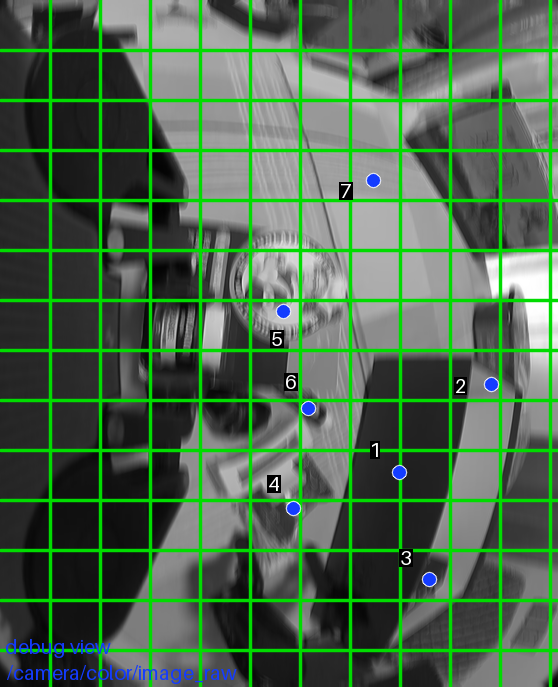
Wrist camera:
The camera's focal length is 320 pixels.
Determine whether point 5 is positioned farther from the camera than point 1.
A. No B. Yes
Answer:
A.
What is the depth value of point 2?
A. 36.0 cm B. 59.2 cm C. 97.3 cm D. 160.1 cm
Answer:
A.
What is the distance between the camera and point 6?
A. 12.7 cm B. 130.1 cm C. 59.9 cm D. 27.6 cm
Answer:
D.
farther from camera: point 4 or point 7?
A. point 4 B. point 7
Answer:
B.
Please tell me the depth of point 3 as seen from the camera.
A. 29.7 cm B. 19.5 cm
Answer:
A.
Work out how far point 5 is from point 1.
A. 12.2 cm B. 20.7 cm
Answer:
B.
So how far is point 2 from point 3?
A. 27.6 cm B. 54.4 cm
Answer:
A.
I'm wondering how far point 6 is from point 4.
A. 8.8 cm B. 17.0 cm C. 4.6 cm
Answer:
A.
